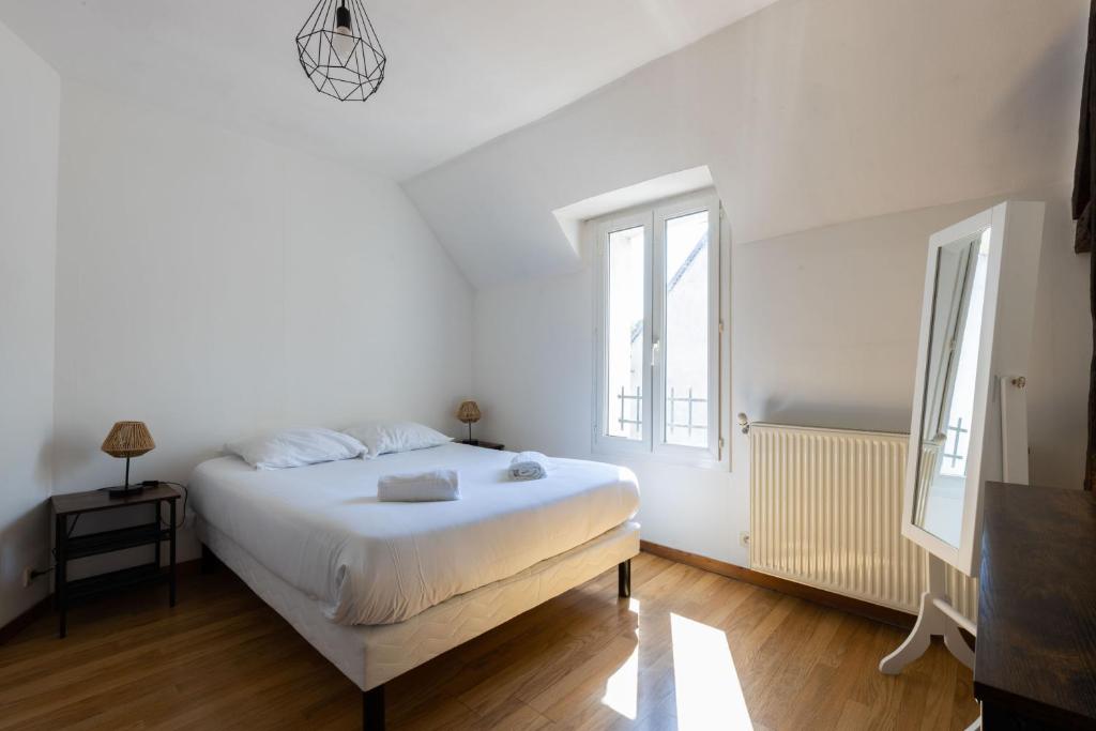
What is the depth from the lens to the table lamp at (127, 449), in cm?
247.5
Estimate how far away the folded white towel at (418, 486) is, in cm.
206.2
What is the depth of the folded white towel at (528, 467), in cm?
247.1
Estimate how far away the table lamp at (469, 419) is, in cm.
414.8
